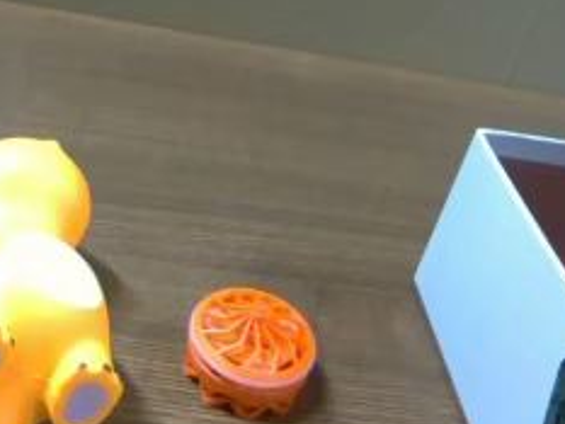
I'm about to grab the disc. How wide is it in m? A rough figure will do. Leave out the unit.
0.05
What is the distance between the camera and the disc in m? A rough figure will do. Leave out the unit.
0.31
At what distance from the camera does the toy appear in m? A rough figure will do. Leave out the unit.
0.24
